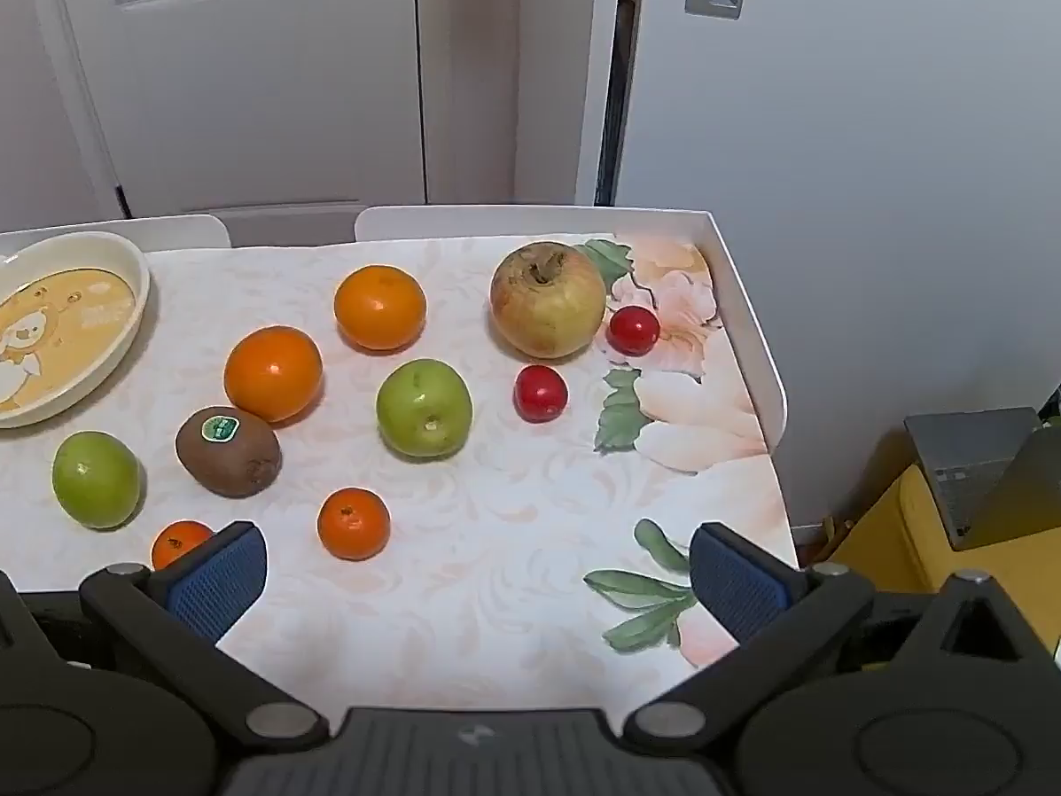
Could you figure out which of the white bowl and the big orange near x=275, y=365 is farther away?
Options: the white bowl | the big orange

the white bowl

How wide must the gripper open to fit around the large apple near x=545, y=292?
Options: 7.0 centimetres | 38.3 centimetres | 21.8 centimetres | 12.4 centimetres

7.0 centimetres

Quick one: depth of the tomato near x=541, y=393?
Options: 38.4 centimetres | 22.4 centimetres

38.4 centimetres

Between the white bowl near x=43, y=261 and the large apple near x=545, y=292, what's the distance?
Options: 17.3 centimetres | 27.1 centimetres | 42.4 centimetres

42.4 centimetres

Distance of the large apple near x=545, y=292 from the lens?
Options: 144.9 centimetres | 75.2 centimetres | 279.4 centimetres | 39.0 centimetres

39.0 centimetres

